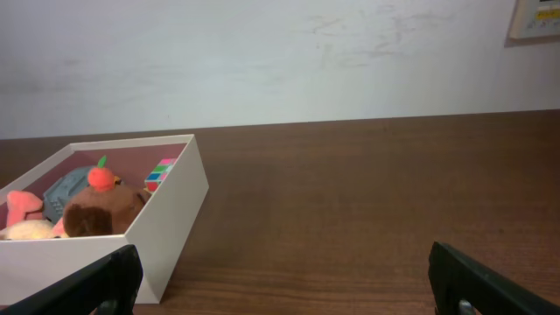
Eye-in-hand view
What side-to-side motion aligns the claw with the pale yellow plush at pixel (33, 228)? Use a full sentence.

Laterally, the pale yellow plush at pixel (33, 228) lies away from the gripper tips by 0.262 m to the left.

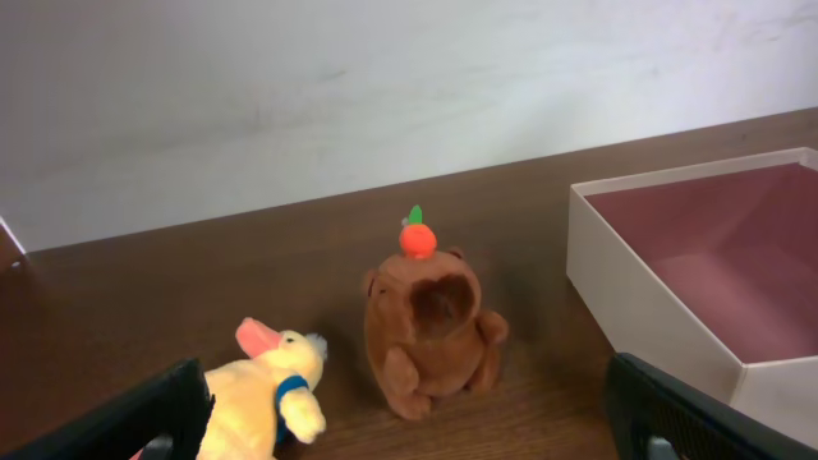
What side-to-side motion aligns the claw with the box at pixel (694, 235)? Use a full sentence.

Laterally, the box at pixel (694, 235) lies away from the gripper tips by 0.251 m to the right.

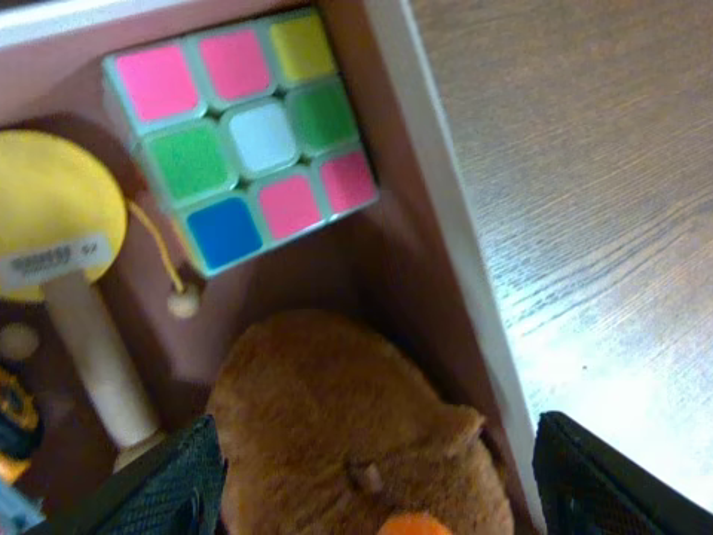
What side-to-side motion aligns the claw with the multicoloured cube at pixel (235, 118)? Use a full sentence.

Laterally, the multicoloured cube at pixel (235, 118) lies away from the gripper tips by 0.037 m to the left.

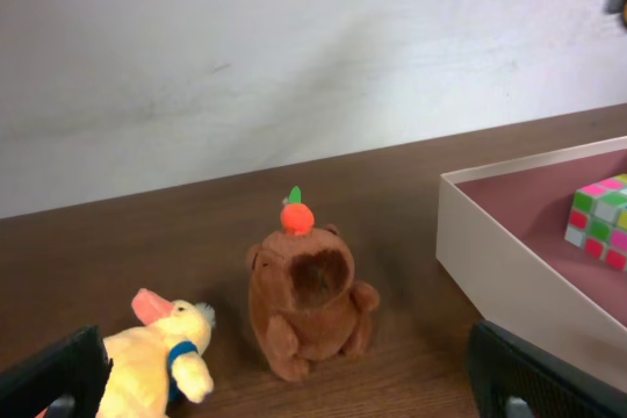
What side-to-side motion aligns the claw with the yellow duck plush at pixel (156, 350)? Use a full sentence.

Laterally, the yellow duck plush at pixel (156, 350) lies away from the gripper tips by 0.093 m to the left.

